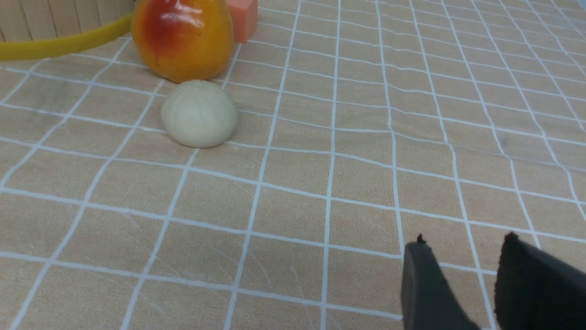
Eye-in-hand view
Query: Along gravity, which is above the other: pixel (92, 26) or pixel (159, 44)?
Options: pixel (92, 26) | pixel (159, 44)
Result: pixel (159, 44)
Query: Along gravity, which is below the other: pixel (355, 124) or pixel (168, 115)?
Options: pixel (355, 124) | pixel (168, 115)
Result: pixel (355, 124)
